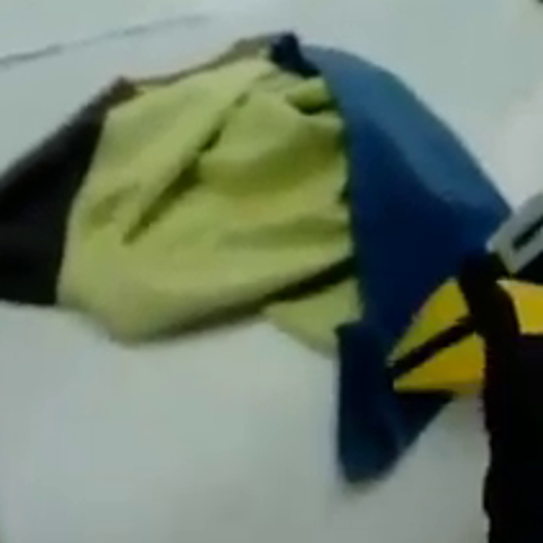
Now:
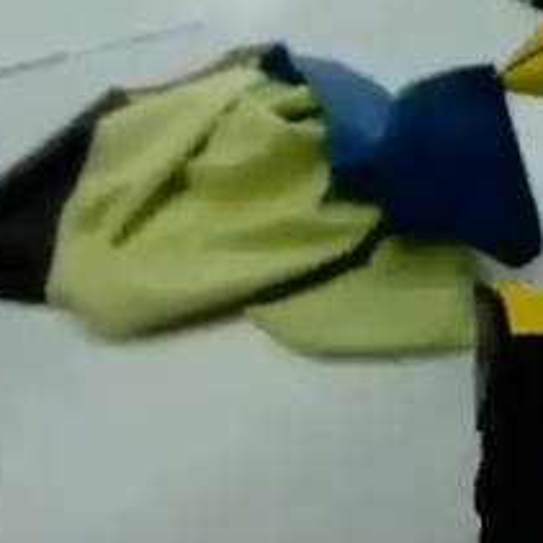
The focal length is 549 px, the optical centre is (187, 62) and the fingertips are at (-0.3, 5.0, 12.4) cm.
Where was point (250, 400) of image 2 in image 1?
[266, 402]
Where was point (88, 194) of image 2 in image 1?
[98, 190]
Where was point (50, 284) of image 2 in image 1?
[60, 284]
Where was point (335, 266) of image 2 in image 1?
[355, 263]
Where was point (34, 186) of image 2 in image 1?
[40, 182]
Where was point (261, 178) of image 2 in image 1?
[277, 173]
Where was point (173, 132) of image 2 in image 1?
[184, 125]
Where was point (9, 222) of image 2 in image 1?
[15, 221]
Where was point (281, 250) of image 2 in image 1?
[300, 248]
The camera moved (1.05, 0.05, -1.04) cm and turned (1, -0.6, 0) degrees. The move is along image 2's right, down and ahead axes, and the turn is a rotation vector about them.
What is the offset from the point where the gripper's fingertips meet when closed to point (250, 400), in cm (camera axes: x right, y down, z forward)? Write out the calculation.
Match in image 1: (266, 402)
Lens distortion: too large to triangulate
Depth by eye ~ 20.8 cm
Right of the camera ~ 2.8 cm
Down from the camera ~ 14.9 cm
Offset = (right, down, depth) - fingertips = (2.8, 14.9, 20.8) - (-0.3, 5.0, 12.4) = (3.1, 9.9, 8.4) cm
Between the fingers? no
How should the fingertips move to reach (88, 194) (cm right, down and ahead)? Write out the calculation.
Match in image 1: (98, 190)
Lens distortion: small
With the camera's turn undone = (98, 190) rotated by (-1, 0.6, 0) degrees = (104, 200)
Parallax in x = 104 - 88 = 16 px
Pixels from centre = 104 - 187 = -83 px
Depth = (focal length * move right - pixels from centre * move ahead) / parallax = (549 * 1.05 - (-83) * (-1.04)) / 16 = (576.45 - 86.32) / 16 = 490.13 / 16 = 30.6 cm
Right of the camera ~ -5.7 cm
Down from the camera ~ 7.6 cm
Offset = (right, down, depth) - fingertips = (-5.7, 7.6, 30.6) - (-0.3, 5.0, 12.4) = (-5.4, 2.6, 18.2) cm
Between the fingers? no
